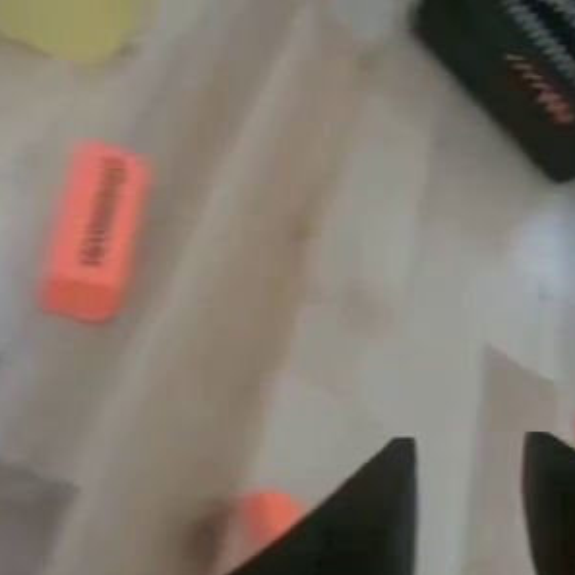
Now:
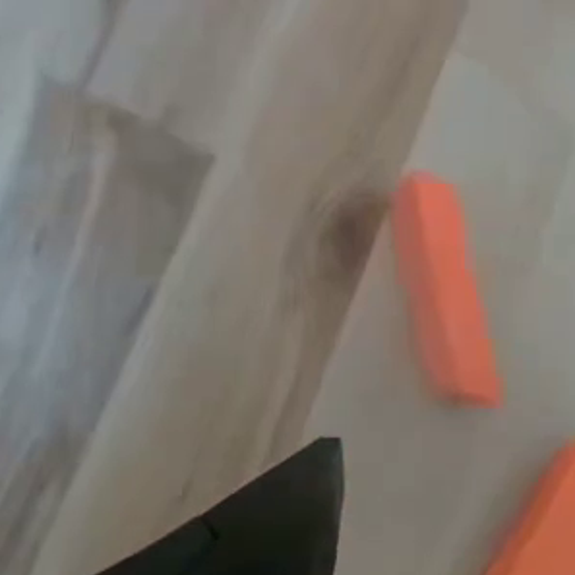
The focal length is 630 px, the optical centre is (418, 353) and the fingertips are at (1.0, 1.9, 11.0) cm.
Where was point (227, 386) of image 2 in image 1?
out of view
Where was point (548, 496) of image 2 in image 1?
out of view
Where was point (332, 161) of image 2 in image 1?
[184, 481]
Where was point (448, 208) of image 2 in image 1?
[290, 512]
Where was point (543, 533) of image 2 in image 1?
out of view
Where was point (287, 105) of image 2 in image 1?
[145, 436]
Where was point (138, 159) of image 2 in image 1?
[4, 499]
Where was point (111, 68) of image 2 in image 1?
out of view
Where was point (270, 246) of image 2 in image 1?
[130, 564]
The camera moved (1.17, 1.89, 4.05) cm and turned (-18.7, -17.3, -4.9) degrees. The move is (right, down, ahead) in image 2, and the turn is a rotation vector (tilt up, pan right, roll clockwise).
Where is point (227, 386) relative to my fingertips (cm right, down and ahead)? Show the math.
Match in image 1: out of view, so can't triangulate
Depth: about 14.9 cm
Right of the camera = (x - centre x) * depth / focal length = (227 - 418) * 14.9 / 630 = -4.5 cm
Down from the camera = (y - centre y) * depth / focal length = (386 - 353) * 14.9 / 630 = 0.8 cm
Offset = (right, down, depth) - fingertips = (-4.5, 0.8, 14.9) - (1.0, 1.9, 11.0) = (-5.5, -1.1, 3.9) cm
Between the fingers? no
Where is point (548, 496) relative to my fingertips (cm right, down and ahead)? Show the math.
Match in image 1: out of view, so can't triangulate
Depth: about 16.6 cm
Right of the camera = (x - centre x) * depth / focal length = (548 - 418) * 16.6 / 630 = 3.4 cm
Down from the camera = (y - centre y) * depth / focal length = (496 - 353) * 16.6 / 630 = 3.8 cm
Offset = (right, down, depth) - fingertips = (3.4, 3.8, 16.6) - (1.0, 1.9, 11.0) = (2.4, 1.9, 5.6) cm
Between the fingers? no
